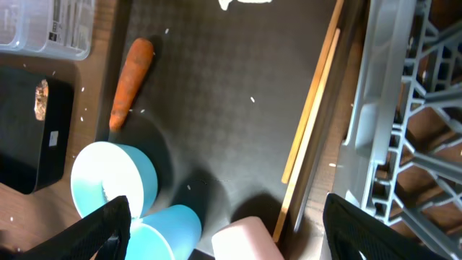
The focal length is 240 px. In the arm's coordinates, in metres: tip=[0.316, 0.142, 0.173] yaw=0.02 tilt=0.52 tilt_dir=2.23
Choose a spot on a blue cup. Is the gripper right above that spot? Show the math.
Blue cup: at (166, 232)
Going straight down, the gripper lands at: (280, 158)
Gap right in the image ≈ -0.103 m
Gap up in the image ≈ -0.072 m
Image right, in the arm's axes = (cos(yaw), sin(yaw)) = (cos(0.02), sin(0.02)) = (1.000, 0.020)
Image up, in the arm's axes = (-sin(yaw), cos(yaw)) = (-0.020, 1.000)
Move = gap right × image right + gap up × image up = -0.103 × (1.000, 0.020) + (-0.072) × (-0.020, 1.000) = (-0.102, -0.074) m
Target = tip + move = (0.316, 0.142) + (-0.102, -0.074) = (0.214, 0.068) m
Distance to move = √((-0.102)² + (-0.074)²) = 0.126 m
Lined up (within 0.02 m)? 0.126 ≥ 0.02, so no
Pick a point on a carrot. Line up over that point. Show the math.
Carrot: at (140, 55)
Going straight down, the gripper lands at: (280, 158)
Gap right in the image ≈ -0.170 m
Gap up in the image ≈ 0.122 m
Image right, in the arm's axes = (cos(yaw), sin(yaw)) = (cos(0.02), sin(0.02)) = (1.000, 0.020)
Image up, in the arm's axes = (-sin(yaw), cos(yaw)) = (-0.020, 1.000)
Move = gap right × image right + gap up × image up = -0.170 × (1.000, 0.020) + 0.122 × (-0.020, 1.000) = (-0.172, 0.119) m
Target = tip + move = (0.316, 0.142) + (-0.172, 0.119) = (0.144, 0.261) m
Distance to move = √((-0.172)² + 0.119²) = 0.209 m
Already lined up (within 0.02 m)? 0.209 ≥ 0.02, so no
